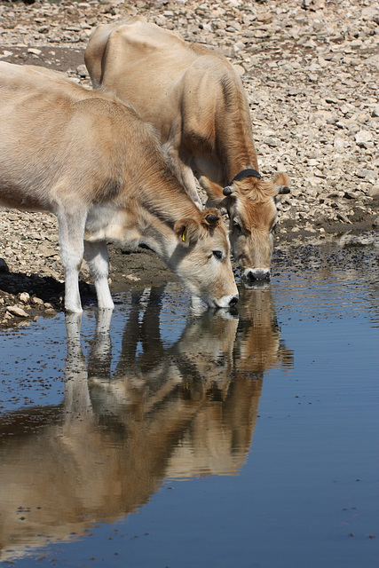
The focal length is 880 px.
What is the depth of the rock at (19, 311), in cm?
910.9
